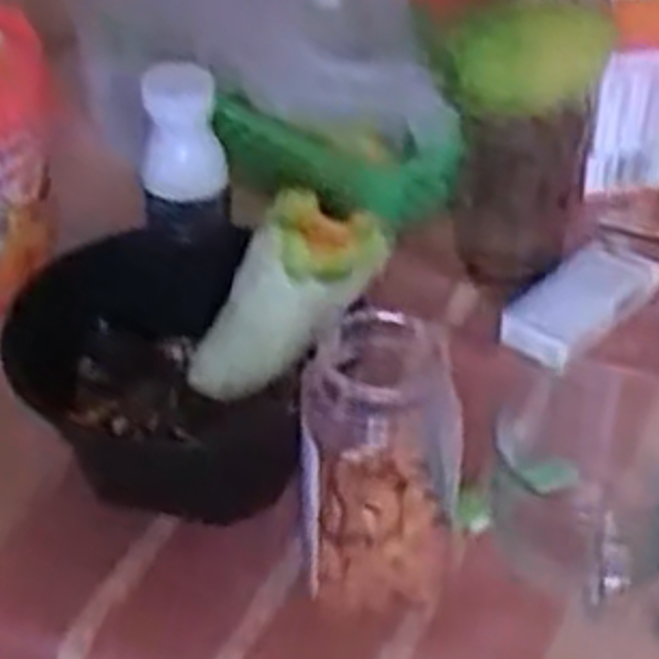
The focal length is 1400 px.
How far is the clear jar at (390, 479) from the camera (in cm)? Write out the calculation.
Edge pixels: (377, 308), (377, 613)
True size ≈ 13.6 cm
Size in the image = 613 − 308 = 305 px
Distance = focal length × true size / size in the image = 1400 × 13.6 / 305 = 62.4 cm
